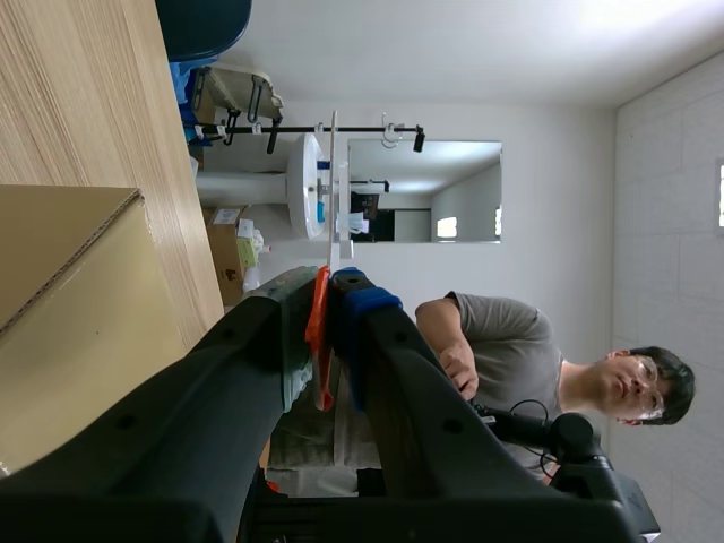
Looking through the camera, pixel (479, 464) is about 0.2 ft away.
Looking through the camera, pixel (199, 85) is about 6.1 ft away.
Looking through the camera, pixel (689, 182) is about 6.4 ft away.
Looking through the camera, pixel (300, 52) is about 6.1 ft away.
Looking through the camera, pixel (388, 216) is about 8.9 ft away.
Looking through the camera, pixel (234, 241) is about 6.8 ft away.
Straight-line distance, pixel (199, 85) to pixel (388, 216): 4.2 ft.
